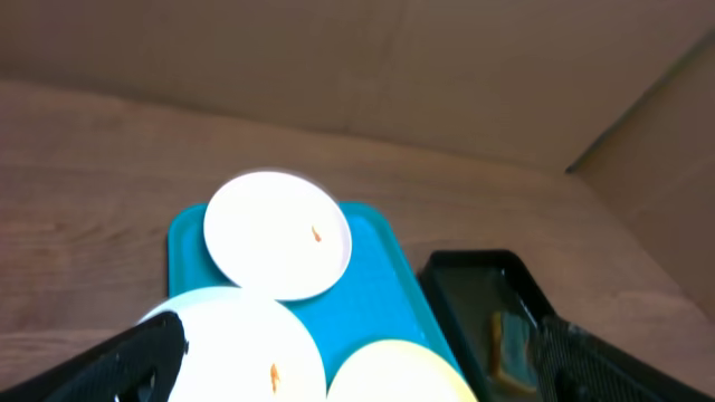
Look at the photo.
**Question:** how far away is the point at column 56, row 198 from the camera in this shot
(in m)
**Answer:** 0.402 meters

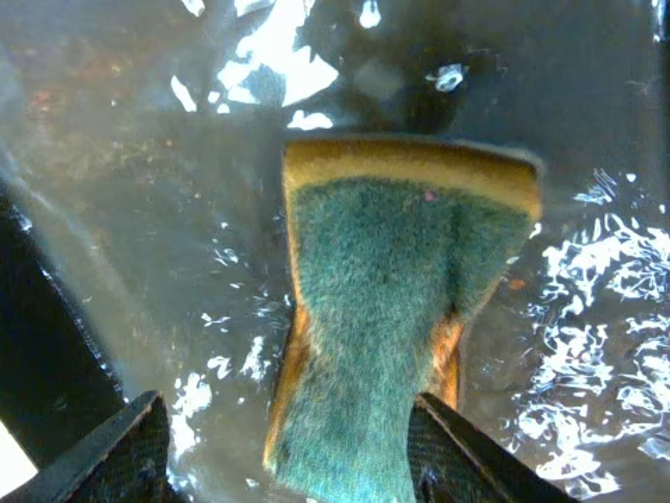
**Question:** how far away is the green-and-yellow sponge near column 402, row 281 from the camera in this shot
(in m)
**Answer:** 0.112 meters

